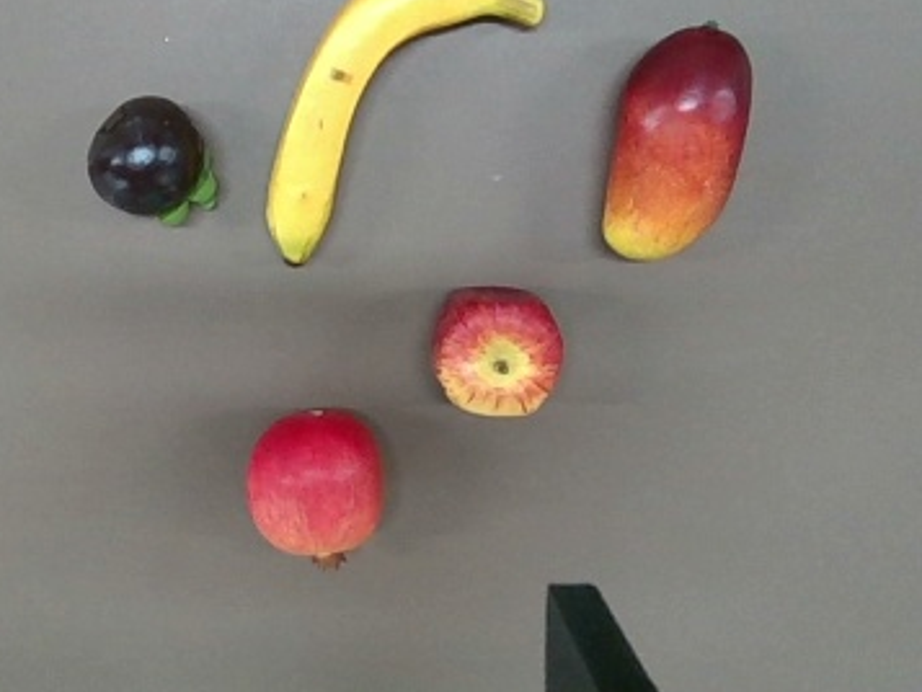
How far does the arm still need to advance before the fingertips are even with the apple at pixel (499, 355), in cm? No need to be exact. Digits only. 34
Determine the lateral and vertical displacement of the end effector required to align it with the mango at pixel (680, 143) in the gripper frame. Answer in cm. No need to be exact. right 18 and up 8
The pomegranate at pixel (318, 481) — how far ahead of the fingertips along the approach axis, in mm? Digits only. 352
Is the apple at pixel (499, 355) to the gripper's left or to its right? right
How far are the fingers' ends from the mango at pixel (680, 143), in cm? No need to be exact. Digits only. 38
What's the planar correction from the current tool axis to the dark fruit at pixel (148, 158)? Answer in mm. left 77 and up 70
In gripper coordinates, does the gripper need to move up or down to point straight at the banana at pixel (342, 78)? up
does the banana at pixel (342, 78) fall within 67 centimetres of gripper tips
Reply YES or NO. YES
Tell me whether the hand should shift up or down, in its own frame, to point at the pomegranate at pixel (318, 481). down
